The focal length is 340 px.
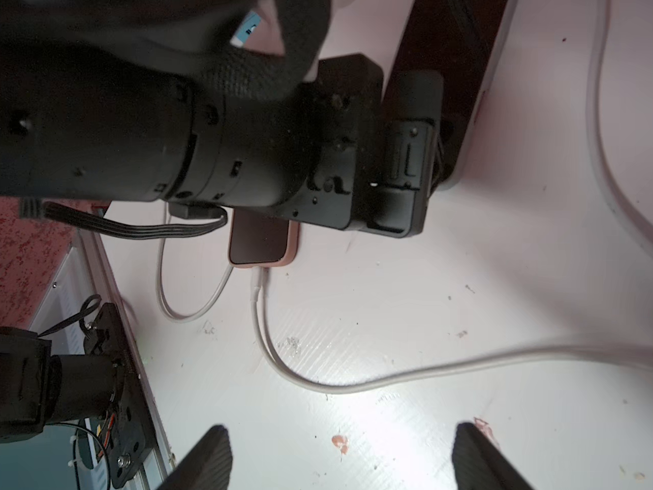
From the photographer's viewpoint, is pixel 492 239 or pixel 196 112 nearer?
pixel 196 112

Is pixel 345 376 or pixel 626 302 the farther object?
pixel 345 376

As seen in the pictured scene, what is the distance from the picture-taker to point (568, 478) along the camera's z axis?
0.156 meters

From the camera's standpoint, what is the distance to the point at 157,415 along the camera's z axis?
353 millimetres

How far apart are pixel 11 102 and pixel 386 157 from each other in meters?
0.123

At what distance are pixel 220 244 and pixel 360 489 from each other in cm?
23.9

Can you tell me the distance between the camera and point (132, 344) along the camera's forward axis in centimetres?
41.2

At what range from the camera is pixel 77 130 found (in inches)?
3.28

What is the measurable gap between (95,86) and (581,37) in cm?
24.2

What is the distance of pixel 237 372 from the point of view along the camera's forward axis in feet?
0.983

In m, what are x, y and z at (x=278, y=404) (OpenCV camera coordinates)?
(-0.037, 0.115, 0.265)

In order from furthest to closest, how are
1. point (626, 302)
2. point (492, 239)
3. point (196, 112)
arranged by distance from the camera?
point (492, 239), point (626, 302), point (196, 112)

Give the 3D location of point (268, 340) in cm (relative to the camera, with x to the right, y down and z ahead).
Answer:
(-4.8, 7.4, 28.6)

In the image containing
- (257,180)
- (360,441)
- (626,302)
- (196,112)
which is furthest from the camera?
(360,441)

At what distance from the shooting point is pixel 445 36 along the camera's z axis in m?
0.238

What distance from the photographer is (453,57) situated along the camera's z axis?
23.2cm

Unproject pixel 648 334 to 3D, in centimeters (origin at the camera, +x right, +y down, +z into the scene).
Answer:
(14.7, 3.8, 15.0)

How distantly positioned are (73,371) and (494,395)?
396 millimetres

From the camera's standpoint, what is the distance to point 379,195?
15.7 centimetres

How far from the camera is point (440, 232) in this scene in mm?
218

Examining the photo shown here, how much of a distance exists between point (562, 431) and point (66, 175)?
218mm

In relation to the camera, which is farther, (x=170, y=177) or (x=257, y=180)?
(x=257, y=180)

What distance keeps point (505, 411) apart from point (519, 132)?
5.85 inches
